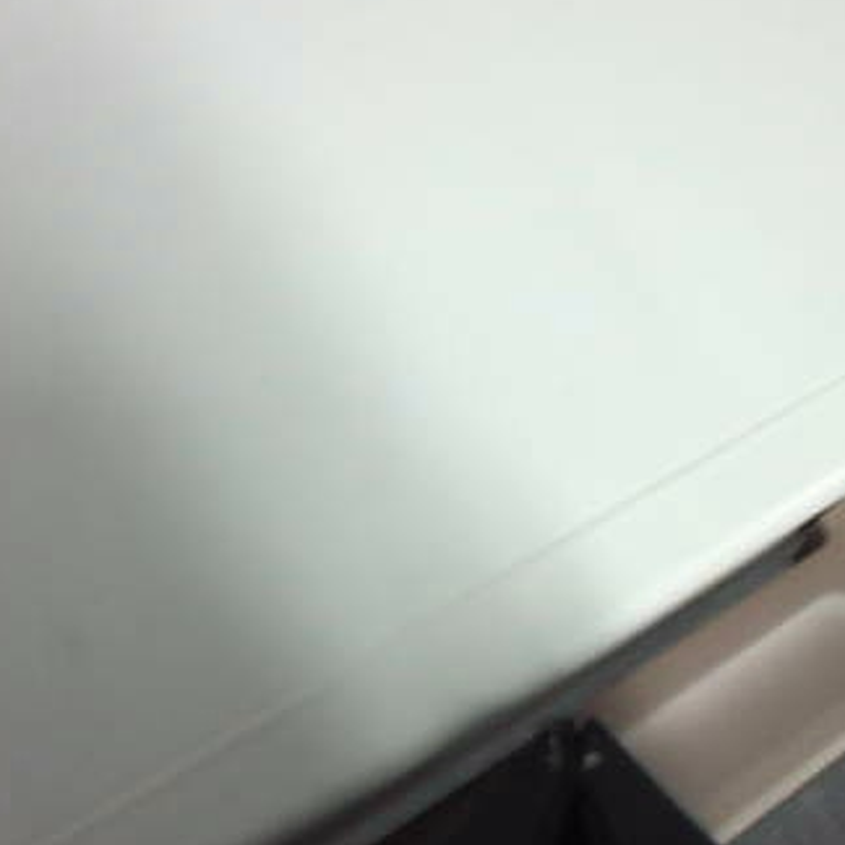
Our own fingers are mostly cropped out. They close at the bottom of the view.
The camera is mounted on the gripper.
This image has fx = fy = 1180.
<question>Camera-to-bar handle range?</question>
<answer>151 mm</answer>
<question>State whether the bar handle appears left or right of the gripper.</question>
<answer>right</answer>
